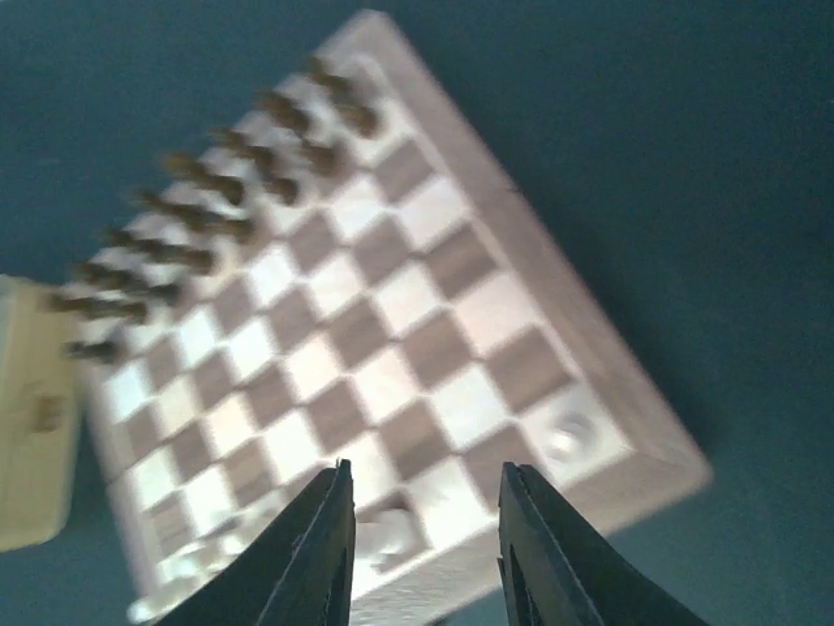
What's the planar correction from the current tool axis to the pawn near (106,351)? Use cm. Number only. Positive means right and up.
[-19.8, -8.7]
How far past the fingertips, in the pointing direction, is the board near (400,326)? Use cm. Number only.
14.6
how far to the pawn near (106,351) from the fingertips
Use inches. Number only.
11.6
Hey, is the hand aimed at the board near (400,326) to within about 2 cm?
No.
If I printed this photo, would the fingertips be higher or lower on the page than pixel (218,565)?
Higher.
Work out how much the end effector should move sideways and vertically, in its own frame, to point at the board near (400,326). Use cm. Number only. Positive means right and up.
[-1.1, -4.1]
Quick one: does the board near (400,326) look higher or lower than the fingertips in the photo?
Higher.
